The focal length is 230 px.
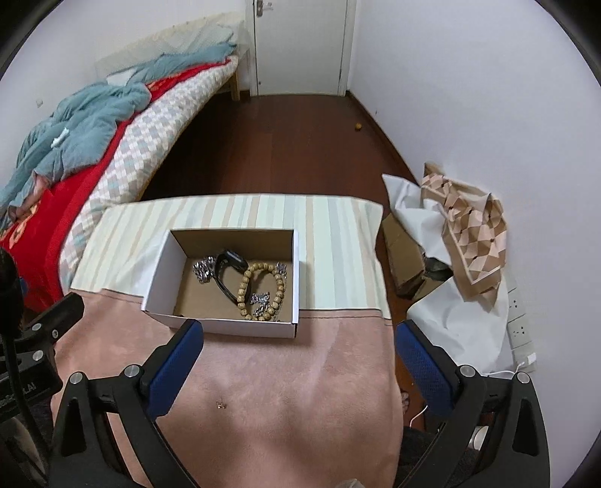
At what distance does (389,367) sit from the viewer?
27.0 cm

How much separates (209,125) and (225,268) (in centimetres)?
164.7

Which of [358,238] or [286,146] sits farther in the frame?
[286,146]

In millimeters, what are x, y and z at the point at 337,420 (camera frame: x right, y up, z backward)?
(47, -199, -225)

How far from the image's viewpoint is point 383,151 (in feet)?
4.350

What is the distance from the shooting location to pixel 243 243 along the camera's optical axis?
309 mm

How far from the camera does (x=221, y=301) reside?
0.999 feet

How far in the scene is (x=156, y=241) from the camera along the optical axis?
344mm

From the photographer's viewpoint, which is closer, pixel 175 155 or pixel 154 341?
pixel 154 341

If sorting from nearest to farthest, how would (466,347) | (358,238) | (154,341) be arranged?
(154,341)
(358,238)
(466,347)

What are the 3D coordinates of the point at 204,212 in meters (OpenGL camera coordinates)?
(-0.171, 0.077, -0.390)

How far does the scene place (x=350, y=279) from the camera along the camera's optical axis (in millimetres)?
331

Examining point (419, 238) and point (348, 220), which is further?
point (419, 238)

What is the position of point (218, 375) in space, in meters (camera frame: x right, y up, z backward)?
(-0.102, -0.151, -0.251)

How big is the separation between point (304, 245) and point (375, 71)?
164.6 cm

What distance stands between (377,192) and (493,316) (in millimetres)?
805

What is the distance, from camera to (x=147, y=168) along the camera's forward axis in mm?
525

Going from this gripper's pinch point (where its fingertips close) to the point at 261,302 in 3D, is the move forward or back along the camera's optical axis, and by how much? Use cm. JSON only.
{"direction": "forward", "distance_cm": 17.5}

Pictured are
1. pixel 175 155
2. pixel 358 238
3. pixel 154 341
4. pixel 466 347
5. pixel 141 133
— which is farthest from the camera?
pixel 175 155

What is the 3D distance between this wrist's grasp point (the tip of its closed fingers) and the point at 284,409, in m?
0.181

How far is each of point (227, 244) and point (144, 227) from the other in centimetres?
21.3

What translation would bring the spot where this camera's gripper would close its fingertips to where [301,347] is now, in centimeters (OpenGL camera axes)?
(0.2, -8.0, -14.7)

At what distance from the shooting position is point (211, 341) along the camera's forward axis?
274 millimetres

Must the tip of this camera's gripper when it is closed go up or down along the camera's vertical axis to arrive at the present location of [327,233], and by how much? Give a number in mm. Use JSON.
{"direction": "up", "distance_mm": 72}

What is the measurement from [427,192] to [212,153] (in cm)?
119.5

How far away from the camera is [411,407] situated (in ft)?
1.845

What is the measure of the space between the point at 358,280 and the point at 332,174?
3.119 feet
